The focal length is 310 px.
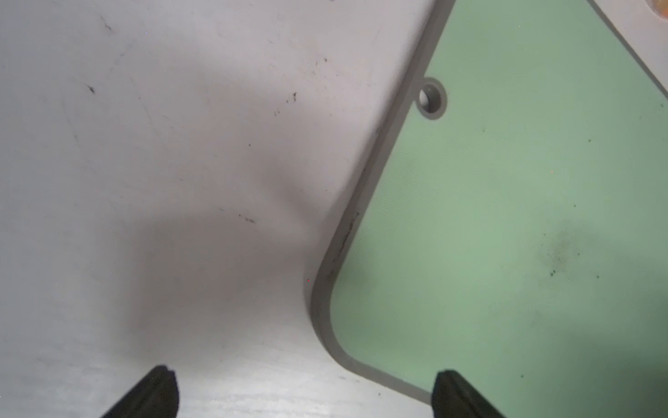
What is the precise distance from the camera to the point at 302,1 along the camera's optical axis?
0.13m

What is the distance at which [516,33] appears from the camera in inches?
6.91

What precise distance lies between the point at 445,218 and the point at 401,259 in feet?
0.10

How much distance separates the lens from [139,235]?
10.3cm

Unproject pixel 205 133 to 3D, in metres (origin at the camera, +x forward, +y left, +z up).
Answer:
(0.112, 0.049, 0.027)

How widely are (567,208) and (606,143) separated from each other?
0.06 meters

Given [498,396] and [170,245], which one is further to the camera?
[498,396]

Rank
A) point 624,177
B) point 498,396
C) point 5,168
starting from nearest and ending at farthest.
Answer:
point 5,168 < point 498,396 < point 624,177

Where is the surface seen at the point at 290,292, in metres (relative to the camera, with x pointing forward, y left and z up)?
(0.125, 0.018, -0.032)

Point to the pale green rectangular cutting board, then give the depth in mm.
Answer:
(537, 168), 180 mm

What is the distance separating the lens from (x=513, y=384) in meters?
0.17

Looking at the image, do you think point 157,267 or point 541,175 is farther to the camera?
point 541,175

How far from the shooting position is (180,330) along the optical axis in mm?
108

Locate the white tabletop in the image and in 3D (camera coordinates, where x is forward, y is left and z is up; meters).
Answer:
[66, 155], at (0.095, 0.089, 0.017)

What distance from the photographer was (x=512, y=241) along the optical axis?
0.563ft

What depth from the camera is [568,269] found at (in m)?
0.19

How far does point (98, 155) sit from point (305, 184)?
0.07 metres

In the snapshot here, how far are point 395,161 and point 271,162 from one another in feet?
0.18

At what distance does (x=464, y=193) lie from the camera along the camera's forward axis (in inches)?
6.22
